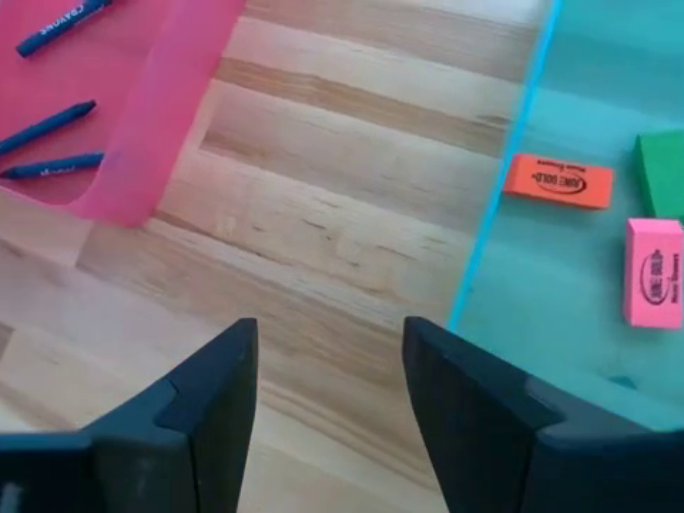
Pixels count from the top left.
Q1. In this frame rotated by 180 degrees, is the blue crayon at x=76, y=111 to the right or left of the pink eraser?
A1. right

Q2. When the pink eraser is dragged toward the photo's centre, which side of it trails, left or right?
A2. right

Q3. Which half of the picture would contain the blue crayon, right or left, after a flip that keeps the left and right edges where they are?
A3. left

Q4. Suppose the image is mirrored top-to-bottom; is the pink eraser then positioned higher in it than the blue crayon?
A4. yes

